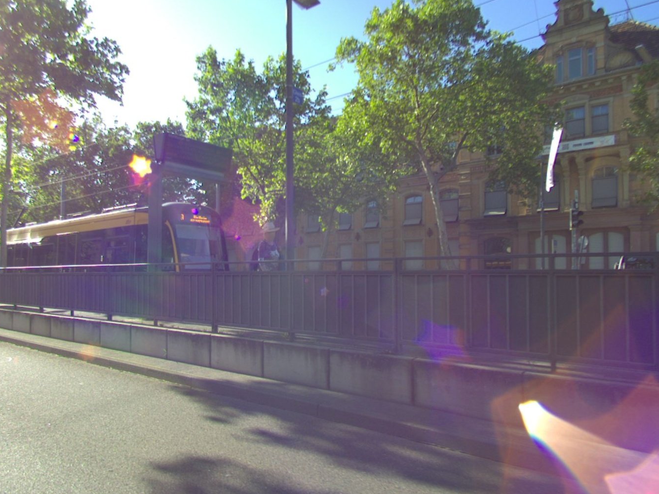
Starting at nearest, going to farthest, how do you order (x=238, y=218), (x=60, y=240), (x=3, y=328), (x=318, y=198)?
(x=3, y=328) < (x=60, y=240) < (x=318, y=198) < (x=238, y=218)

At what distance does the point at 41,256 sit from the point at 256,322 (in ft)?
70.2

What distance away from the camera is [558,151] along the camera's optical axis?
3471cm

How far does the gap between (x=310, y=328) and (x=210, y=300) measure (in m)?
1.81

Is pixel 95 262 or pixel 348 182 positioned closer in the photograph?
pixel 95 262

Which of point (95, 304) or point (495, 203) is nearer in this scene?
point (95, 304)

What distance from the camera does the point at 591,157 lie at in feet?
111

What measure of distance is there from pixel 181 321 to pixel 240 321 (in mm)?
1247

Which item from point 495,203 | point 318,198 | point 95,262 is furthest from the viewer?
point 495,203

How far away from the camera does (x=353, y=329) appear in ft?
17.5

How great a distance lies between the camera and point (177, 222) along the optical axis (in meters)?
14.6

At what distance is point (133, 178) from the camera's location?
50.4m

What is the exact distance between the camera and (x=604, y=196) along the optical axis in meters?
34.3

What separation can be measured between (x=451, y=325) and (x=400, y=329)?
559mm

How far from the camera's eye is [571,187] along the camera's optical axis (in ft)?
116

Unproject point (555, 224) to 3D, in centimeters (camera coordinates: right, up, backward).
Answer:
(1528, 148, -3542)

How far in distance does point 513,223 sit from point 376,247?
1294 cm

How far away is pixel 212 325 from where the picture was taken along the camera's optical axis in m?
6.70

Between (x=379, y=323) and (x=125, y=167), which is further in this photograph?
(x=125, y=167)

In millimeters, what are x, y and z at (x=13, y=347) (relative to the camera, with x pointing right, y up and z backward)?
(-6300, -1941, -9201)

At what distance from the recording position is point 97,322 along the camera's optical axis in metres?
8.83

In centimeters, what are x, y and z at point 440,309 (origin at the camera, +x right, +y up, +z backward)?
(104, -58, -480)

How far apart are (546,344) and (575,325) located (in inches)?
10.7
